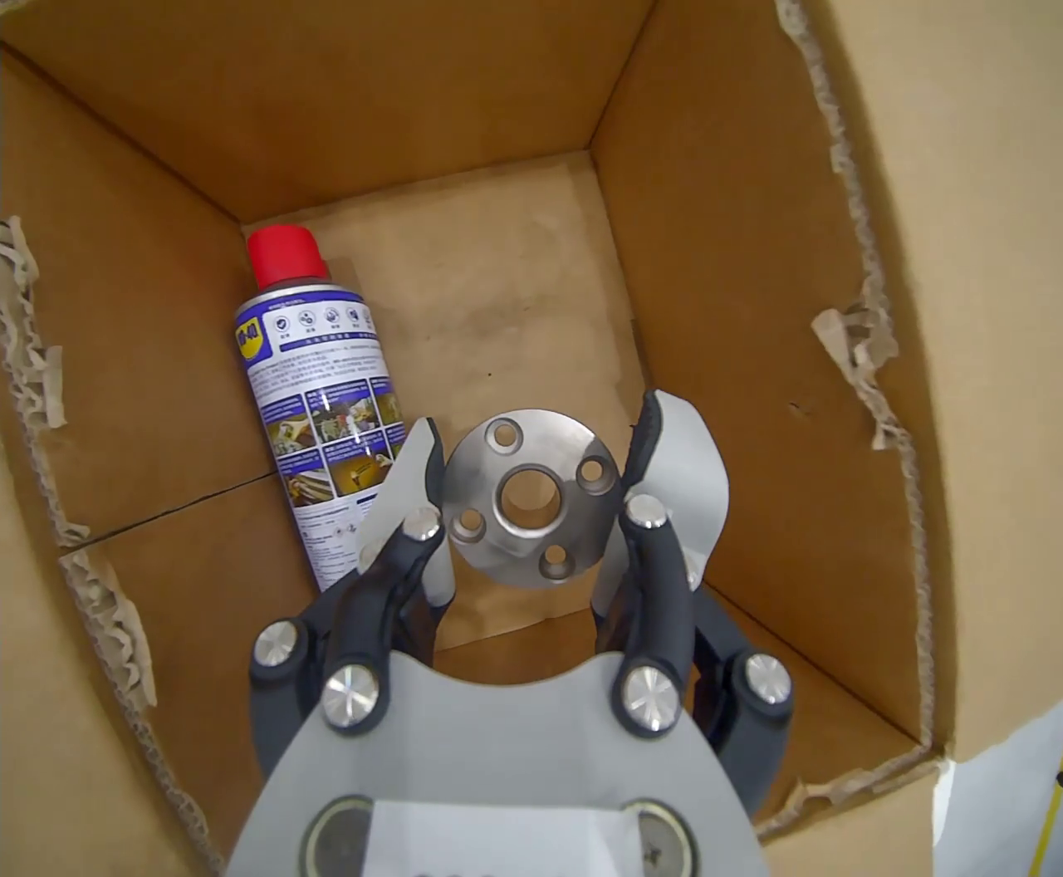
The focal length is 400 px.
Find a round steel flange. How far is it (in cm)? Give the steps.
Position in the image: (555, 543)
Opposite edges: (531, 409), (531, 587)
Apparent size = 587 - 409 = 178 px
Actual size: about 5.3 cm
Depth = focal length * actual size / apparent size = 400 * 5.3 / 178 = 11.9 cm
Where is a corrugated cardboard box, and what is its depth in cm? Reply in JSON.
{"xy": [692, 242], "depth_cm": 17.4}
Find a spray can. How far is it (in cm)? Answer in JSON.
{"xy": [308, 342], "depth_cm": 17.6}
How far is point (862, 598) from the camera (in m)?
0.135
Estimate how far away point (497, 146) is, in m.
0.219
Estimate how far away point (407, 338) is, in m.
0.240
